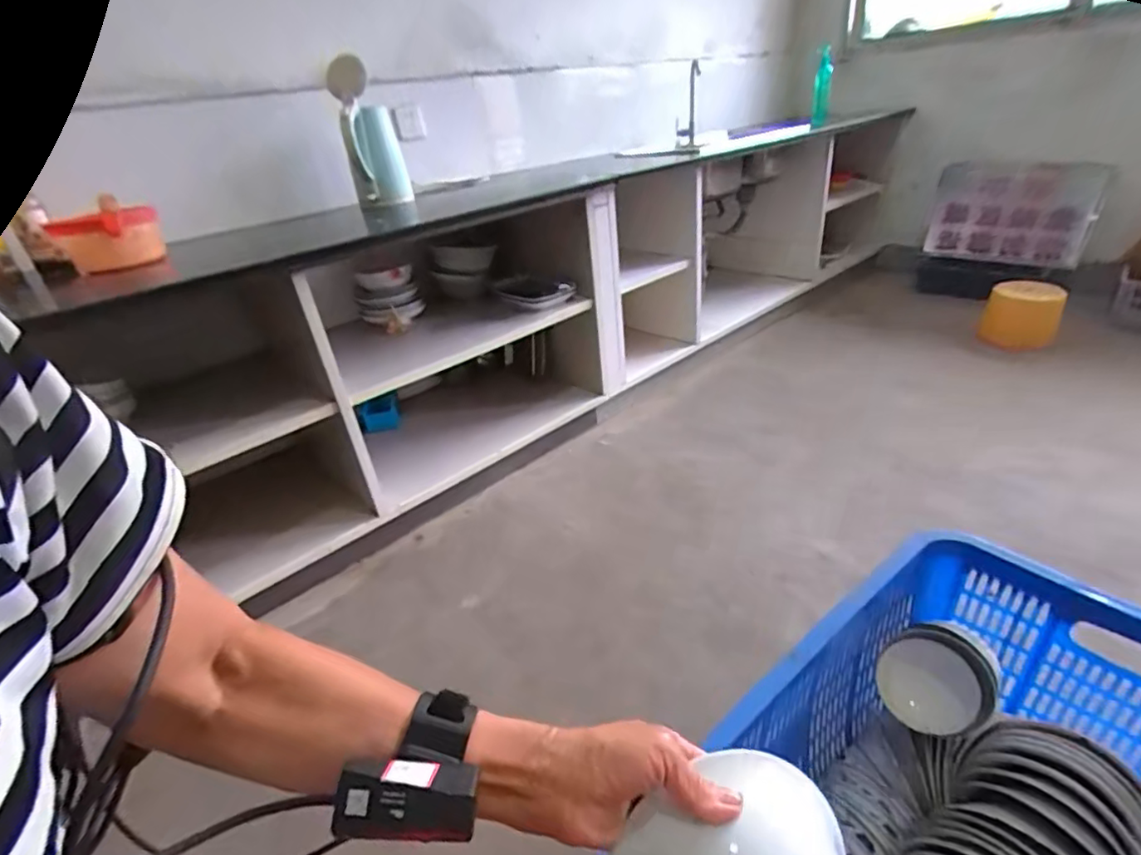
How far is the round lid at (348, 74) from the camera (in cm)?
139.6
